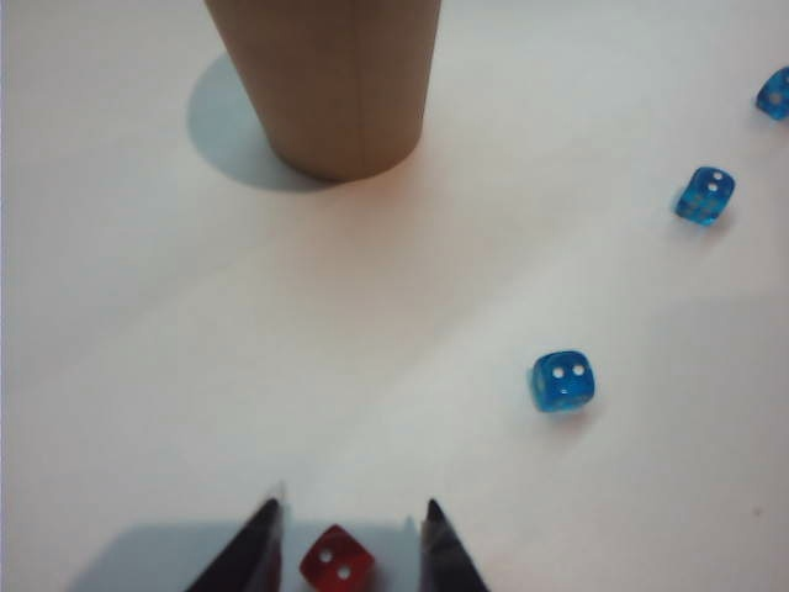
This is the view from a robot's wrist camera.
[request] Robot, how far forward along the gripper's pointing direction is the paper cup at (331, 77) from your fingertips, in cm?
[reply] About 7.8 cm.
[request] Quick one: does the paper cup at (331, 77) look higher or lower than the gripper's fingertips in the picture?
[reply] In the picture, the paper cup at (331, 77) appears higher than the gripper's fingertips.
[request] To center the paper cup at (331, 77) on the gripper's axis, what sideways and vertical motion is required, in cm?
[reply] The gripper should go 0.9 cm left and 6.0 cm up.
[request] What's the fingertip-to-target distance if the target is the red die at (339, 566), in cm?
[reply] The red die at (339, 566) is 2.3 cm away.
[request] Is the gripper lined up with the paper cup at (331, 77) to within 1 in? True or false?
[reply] False
